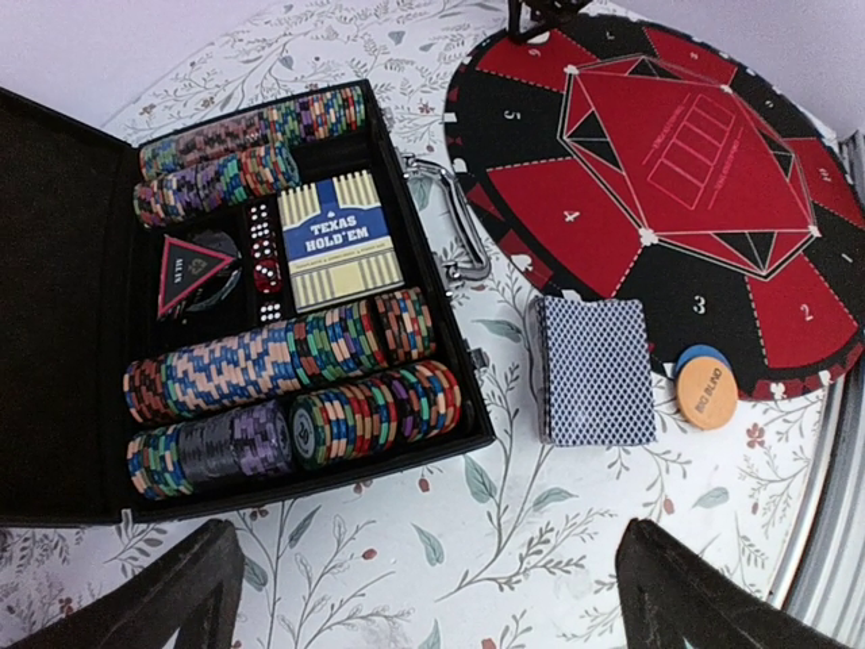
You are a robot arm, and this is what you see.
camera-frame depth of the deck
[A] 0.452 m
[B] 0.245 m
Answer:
[B] 0.245 m
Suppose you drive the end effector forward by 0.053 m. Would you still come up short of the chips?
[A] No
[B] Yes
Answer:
[B] Yes
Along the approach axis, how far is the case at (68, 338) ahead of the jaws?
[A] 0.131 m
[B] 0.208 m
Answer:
[A] 0.131 m
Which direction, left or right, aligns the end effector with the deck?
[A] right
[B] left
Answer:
[A] right
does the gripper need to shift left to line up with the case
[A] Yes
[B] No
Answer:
[A] Yes
